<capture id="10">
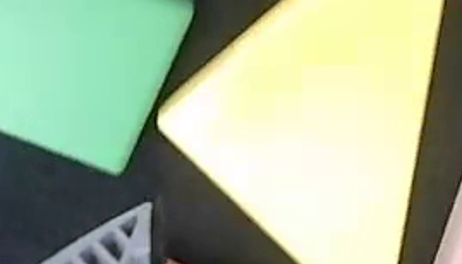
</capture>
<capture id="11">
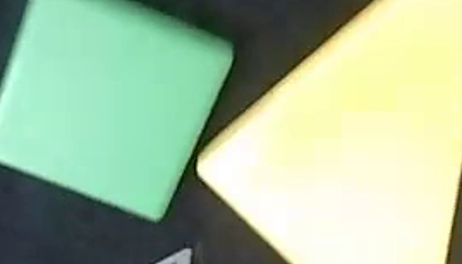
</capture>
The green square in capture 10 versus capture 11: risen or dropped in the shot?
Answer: risen
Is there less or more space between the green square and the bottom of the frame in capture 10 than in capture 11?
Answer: more
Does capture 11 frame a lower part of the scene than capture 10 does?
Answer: no
